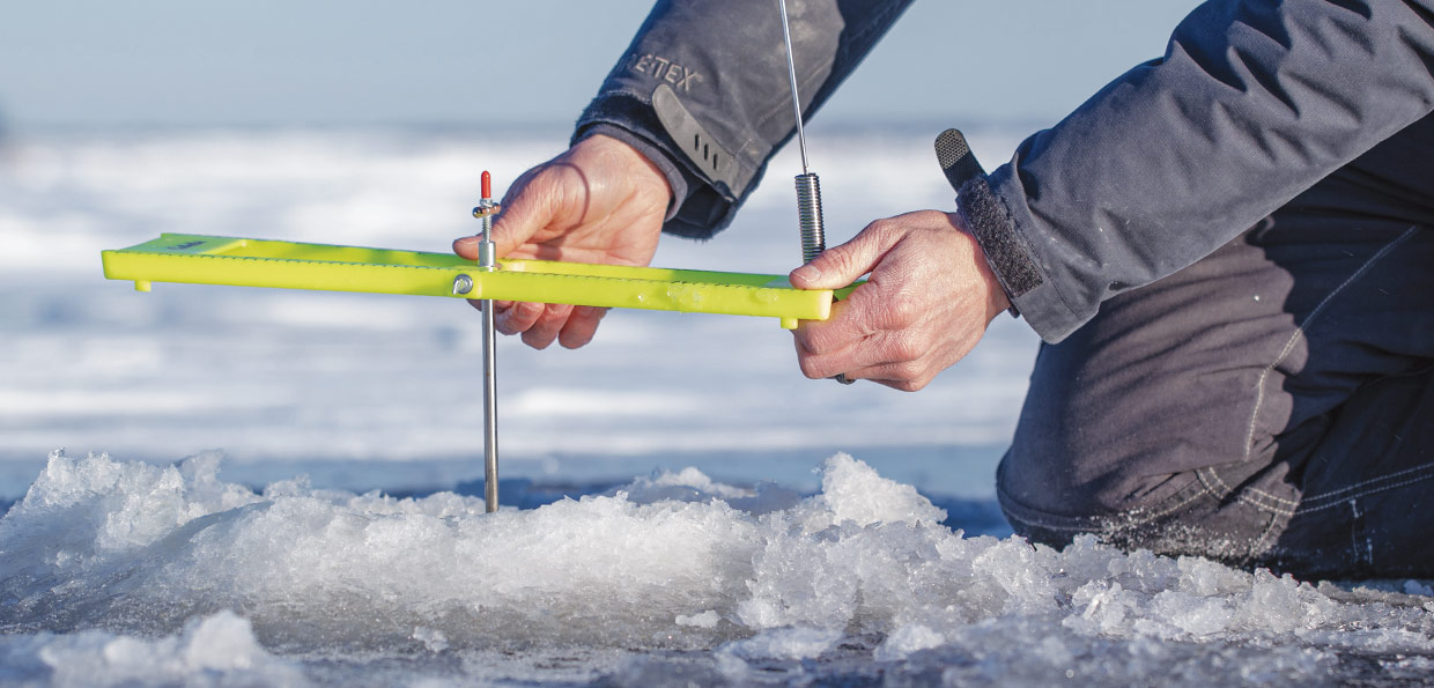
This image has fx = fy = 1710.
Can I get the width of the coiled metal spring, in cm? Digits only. 1.2
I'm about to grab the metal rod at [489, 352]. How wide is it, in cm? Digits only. 0.6
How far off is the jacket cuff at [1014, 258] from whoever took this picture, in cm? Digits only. 83.3
